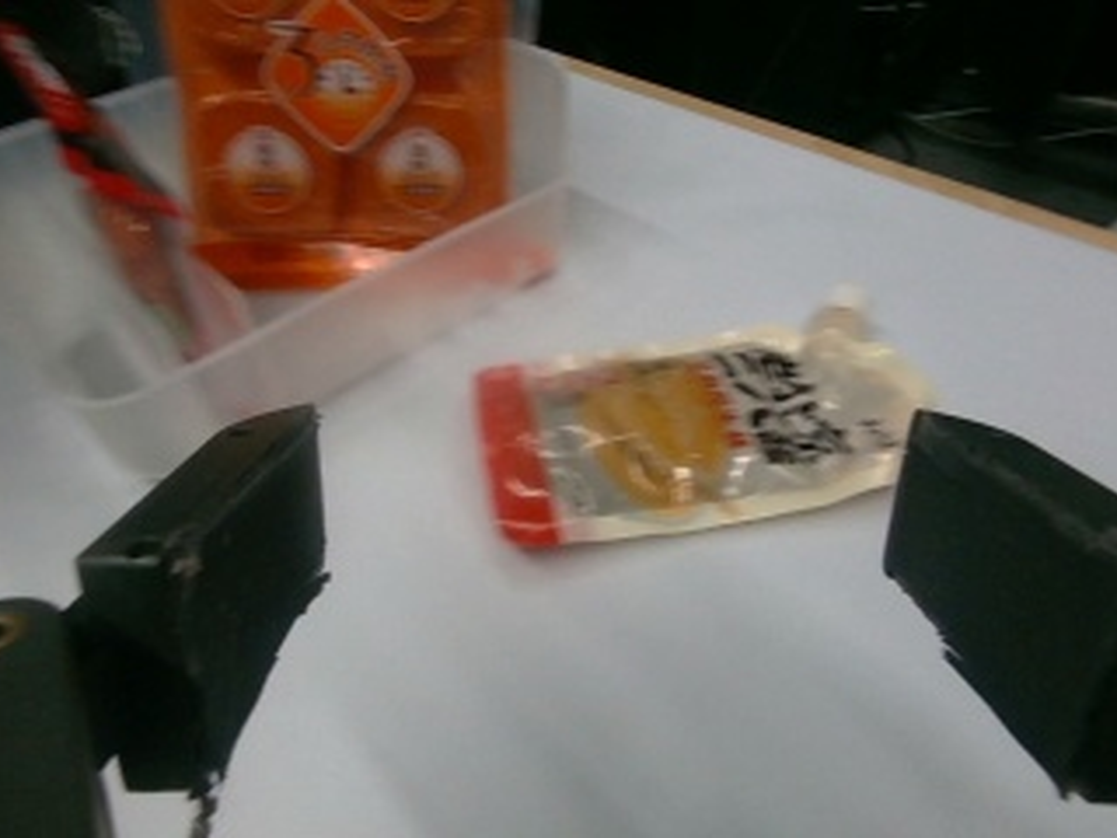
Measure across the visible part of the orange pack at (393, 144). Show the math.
Actual size ≈ 14.3 cm
Edges: (186, 144), (507, 144)
Size in pixels = 507 - 186 = 321 px
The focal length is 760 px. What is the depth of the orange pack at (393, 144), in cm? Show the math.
Depth = focal length * actual size / size in pixels = 760 * 14.3 / 321 = 33.9 cm
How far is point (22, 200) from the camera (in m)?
0.316
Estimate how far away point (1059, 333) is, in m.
0.311
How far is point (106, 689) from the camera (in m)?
0.065
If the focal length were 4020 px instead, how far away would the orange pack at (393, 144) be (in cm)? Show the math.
Depth = focal length * actual size / size in pixels = 4020 * 14.3 / 321 = 179.1 cm
